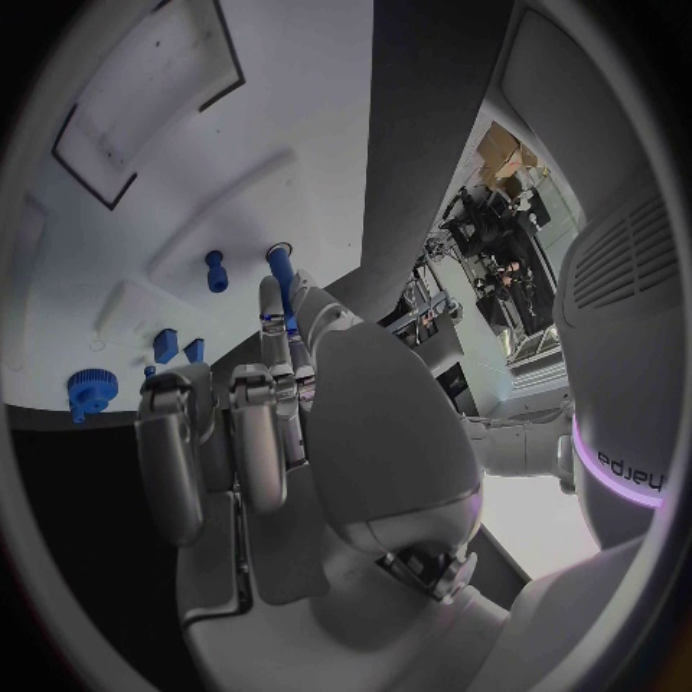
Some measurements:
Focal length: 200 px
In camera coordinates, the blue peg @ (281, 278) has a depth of 13.4 cm.
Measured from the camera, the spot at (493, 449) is 29.7 cm away.
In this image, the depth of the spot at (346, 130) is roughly 9.0 cm.
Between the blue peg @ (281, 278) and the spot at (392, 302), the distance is 44.3 cm.
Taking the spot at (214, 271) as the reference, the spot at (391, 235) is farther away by 12.7 cm.
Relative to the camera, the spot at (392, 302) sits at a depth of 53.0 cm.
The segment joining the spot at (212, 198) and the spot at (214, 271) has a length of 3.7 cm.
